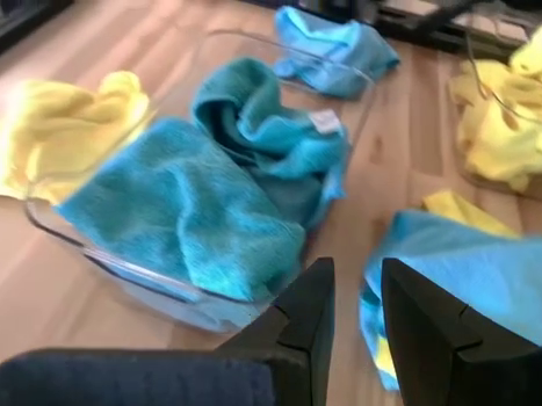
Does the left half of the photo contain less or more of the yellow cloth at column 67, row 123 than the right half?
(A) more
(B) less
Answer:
A
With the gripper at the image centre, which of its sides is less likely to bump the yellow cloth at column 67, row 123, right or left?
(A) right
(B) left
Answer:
A
